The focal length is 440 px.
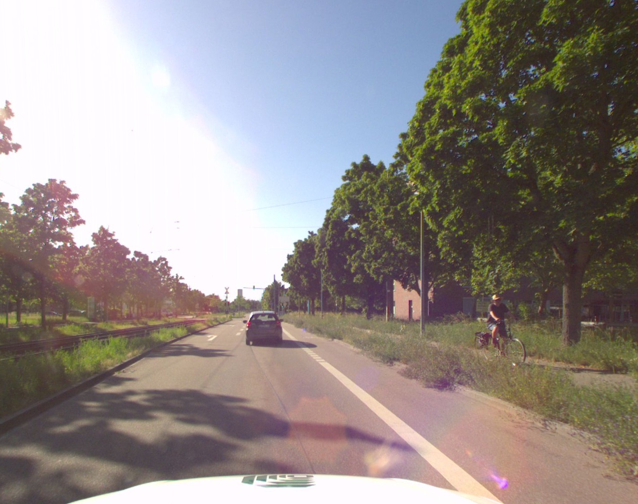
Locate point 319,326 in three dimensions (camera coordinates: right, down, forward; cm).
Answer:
(-3, 424, 2500)

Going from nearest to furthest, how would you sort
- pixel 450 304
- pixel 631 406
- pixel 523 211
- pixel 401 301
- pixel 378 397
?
pixel 631 406, pixel 378 397, pixel 523 211, pixel 450 304, pixel 401 301

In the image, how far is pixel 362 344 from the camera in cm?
1553

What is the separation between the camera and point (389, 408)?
6.62m

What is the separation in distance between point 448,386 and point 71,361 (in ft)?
27.7

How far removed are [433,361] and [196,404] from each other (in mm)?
4891

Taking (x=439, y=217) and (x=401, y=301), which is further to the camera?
(x=401, y=301)

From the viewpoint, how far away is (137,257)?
50.4 meters

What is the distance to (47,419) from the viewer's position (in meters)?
5.76

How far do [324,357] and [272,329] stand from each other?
17.4 feet

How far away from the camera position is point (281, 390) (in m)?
8.09

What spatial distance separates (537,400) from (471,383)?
158 centimetres

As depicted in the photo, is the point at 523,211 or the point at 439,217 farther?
the point at 439,217

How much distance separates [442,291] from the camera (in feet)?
163

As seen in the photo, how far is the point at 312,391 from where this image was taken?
805 cm

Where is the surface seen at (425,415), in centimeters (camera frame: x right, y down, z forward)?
(151, 233, 628)

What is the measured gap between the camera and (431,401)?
7140 millimetres

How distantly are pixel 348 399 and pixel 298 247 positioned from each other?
51063mm

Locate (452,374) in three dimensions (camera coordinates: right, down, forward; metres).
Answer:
(2.41, 2.24, 8.12)

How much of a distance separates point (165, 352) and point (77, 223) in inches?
777

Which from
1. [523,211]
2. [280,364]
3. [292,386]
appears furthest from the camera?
[523,211]

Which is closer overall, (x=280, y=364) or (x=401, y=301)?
(x=280, y=364)

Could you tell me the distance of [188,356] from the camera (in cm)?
1413
